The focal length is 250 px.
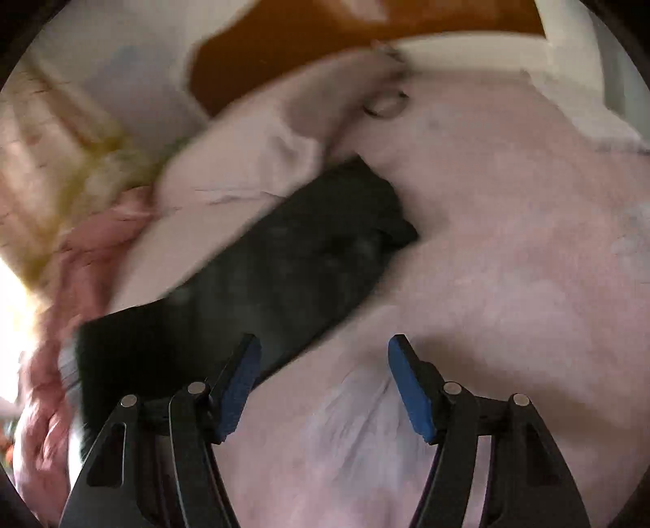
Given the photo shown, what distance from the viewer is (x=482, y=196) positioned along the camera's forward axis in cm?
13.1

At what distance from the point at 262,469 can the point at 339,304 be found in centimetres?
11.4

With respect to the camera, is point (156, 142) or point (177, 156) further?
point (156, 142)

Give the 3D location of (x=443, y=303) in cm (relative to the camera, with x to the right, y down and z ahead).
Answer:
(6.1, 1.5, 11.7)

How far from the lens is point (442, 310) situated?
116mm

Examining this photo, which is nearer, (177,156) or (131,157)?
(177,156)

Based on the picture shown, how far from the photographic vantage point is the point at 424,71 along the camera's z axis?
303 millimetres

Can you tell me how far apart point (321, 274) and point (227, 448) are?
0.141m

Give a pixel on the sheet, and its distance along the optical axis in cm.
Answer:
(507,263), 10.4 cm

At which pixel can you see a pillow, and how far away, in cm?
(260, 163), 26.8 cm

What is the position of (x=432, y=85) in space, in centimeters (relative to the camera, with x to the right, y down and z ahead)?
(15.1, -26.3, 24.9)

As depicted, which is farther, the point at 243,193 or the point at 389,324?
the point at 243,193

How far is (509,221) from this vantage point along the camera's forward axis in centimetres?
11.3

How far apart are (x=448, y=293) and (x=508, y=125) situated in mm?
172

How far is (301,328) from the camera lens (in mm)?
156

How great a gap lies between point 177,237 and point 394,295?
0.431 meters

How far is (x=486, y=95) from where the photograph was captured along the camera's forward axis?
18.1cm

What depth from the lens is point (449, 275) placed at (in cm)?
12.3

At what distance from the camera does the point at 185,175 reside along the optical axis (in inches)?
17.17
